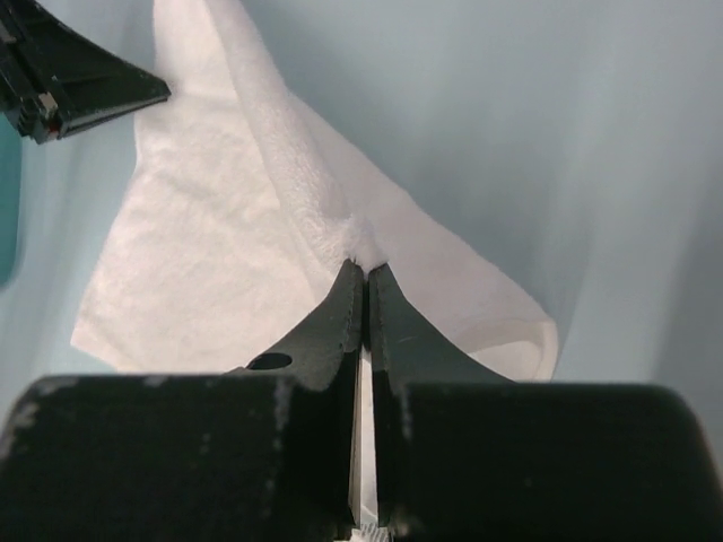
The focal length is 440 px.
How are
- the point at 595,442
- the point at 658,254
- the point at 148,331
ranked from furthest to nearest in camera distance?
the point at 148,331
the point at 658,254
the point at 595,442

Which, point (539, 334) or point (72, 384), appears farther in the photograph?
point (539, 334)

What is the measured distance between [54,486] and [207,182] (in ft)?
1.132

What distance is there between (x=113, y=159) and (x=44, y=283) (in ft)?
0.498

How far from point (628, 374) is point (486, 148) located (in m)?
0.170

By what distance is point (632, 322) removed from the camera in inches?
9.41

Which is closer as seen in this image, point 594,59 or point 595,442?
point 595,442

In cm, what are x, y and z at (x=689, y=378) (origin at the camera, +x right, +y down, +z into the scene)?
(17.5, 6.1, 22.2)

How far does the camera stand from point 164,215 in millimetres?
363

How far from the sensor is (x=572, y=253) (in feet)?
0.851

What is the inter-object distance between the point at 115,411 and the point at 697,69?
340mm

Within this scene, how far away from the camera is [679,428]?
36mm

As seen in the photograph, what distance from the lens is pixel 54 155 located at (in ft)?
1.336

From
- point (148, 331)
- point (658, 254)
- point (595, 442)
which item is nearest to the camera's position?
point (595, 442)

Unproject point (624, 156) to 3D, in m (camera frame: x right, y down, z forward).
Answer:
(0.161, -0.068, 0.260)

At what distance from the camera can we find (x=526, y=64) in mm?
300

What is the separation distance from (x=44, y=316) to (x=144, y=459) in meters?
0.489

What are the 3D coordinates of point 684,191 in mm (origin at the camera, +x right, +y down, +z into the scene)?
(186, -44, 242)

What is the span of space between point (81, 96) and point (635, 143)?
0.379 metres

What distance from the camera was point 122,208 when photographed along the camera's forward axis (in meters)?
0.372

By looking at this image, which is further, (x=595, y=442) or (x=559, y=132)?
(x=559, y=132)

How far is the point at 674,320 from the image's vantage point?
23.1cm

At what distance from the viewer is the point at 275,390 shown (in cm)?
4.0
